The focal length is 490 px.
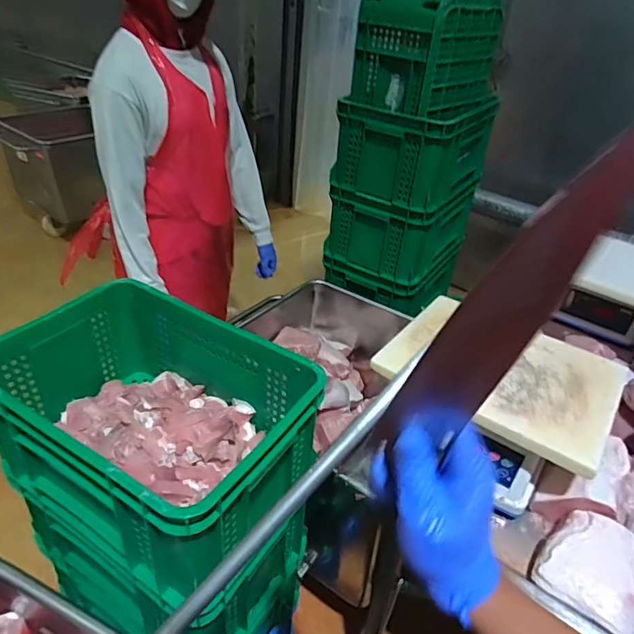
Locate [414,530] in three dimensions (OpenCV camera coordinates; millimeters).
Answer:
(62, 137, 311)

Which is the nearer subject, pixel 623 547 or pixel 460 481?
pixel 460 481

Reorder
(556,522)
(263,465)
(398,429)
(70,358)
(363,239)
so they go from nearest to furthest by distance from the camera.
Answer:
1. (398,429)
2. (263,465)
3. (556,522)
4. (70,358)
5. (363,239)

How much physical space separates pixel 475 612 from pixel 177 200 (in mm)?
1255

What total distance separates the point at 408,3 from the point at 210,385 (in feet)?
3.64

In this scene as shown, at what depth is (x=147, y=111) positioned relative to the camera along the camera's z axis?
1.20 metres

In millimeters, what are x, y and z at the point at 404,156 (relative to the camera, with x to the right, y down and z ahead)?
(253, -466, 1427)

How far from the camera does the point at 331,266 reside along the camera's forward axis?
175.9cm

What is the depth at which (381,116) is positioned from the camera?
1.41m

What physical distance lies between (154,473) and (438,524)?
61.7 centimetres

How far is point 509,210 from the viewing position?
250.9cm

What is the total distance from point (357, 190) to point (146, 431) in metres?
1.05

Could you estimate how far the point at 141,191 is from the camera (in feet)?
4.23

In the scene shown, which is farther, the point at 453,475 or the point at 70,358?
the point at 70,358

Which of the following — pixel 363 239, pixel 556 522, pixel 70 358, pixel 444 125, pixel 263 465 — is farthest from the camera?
pixel 363 239

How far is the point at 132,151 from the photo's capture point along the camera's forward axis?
122.4cm

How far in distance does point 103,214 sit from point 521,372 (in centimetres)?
129.1

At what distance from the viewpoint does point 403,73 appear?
1379mm

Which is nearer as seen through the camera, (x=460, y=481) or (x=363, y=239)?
(x=460, y=481)

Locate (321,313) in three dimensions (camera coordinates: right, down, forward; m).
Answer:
(0.015, -0.010, 1.775)

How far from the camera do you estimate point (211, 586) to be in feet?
0.90

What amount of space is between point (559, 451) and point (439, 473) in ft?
1.63

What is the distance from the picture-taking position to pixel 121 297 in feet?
3.34
